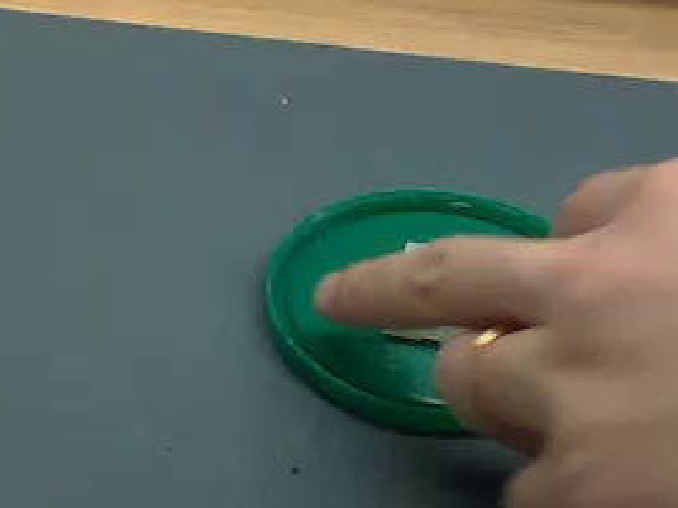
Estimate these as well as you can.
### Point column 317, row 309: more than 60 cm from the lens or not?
No.

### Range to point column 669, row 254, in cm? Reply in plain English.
The scene depth at point column 669, row 254 is 28.4 cm.

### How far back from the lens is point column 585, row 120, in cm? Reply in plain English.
Point column 585, row 120 is at a depth of 46.8 cm.

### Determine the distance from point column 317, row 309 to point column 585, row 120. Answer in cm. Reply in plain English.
A straight line from point column 317, row 309 to point column 585, row 120 would be 14.2 cm long.

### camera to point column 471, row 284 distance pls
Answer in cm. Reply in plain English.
Point column 471, row 284 is at a depth of 31.8 cm.

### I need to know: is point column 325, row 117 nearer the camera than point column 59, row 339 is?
No.

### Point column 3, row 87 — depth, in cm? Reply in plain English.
The depth of point column 3, row 87 is 46.0 cm.

